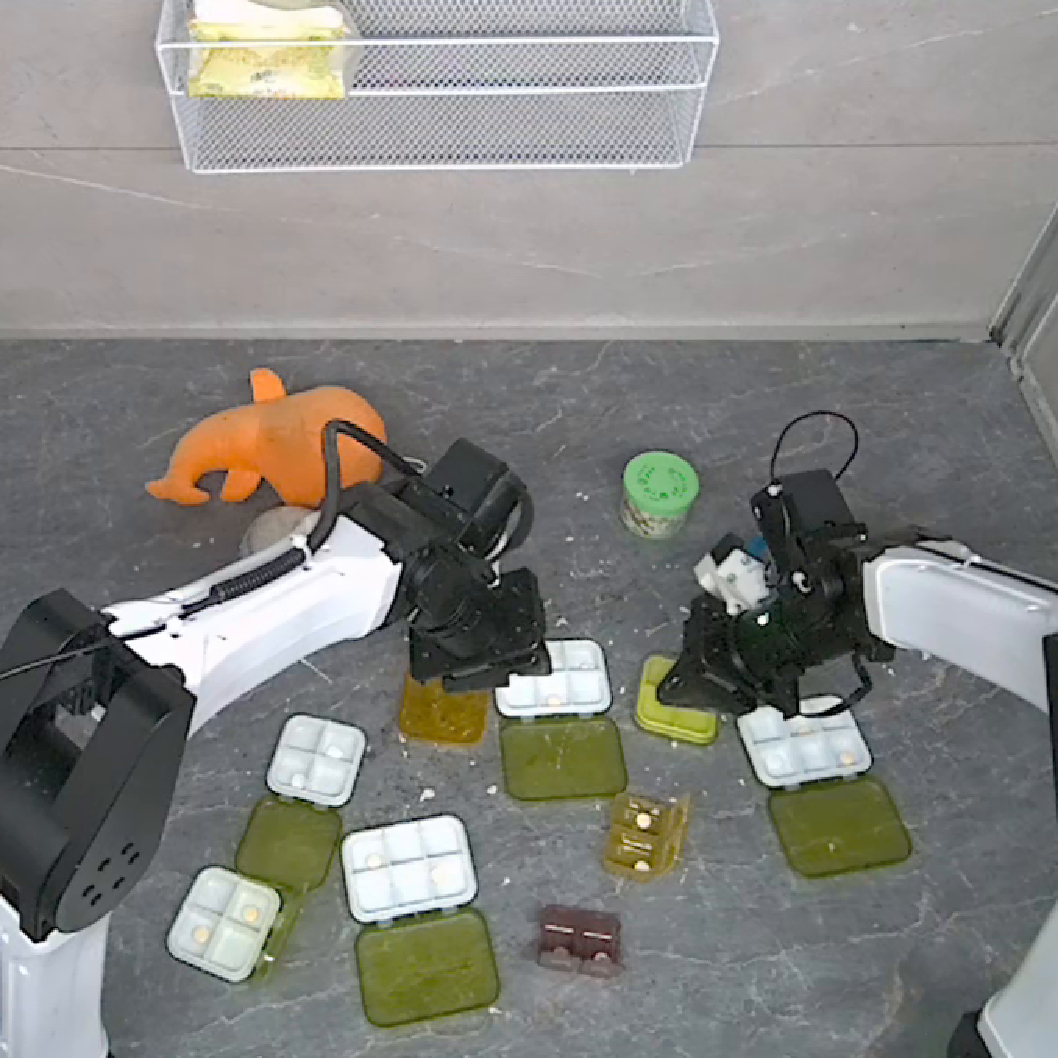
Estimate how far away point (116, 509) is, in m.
1.090
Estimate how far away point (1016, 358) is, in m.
1.273
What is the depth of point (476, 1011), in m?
0.808
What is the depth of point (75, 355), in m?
1.223
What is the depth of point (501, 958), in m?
0.830
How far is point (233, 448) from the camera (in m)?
1.081
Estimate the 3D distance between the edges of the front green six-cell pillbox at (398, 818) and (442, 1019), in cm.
14.3
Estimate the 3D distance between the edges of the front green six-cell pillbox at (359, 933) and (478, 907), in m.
0.090
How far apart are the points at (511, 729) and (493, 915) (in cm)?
14.7
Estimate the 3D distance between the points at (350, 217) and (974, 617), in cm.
72.6
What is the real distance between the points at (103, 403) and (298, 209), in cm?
28.3
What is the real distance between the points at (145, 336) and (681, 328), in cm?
59.2
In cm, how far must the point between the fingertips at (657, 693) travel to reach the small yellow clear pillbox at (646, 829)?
11.0
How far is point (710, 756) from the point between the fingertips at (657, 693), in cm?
6.6
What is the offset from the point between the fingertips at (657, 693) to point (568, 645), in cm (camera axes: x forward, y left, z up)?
4.3, 6.8, 3.2
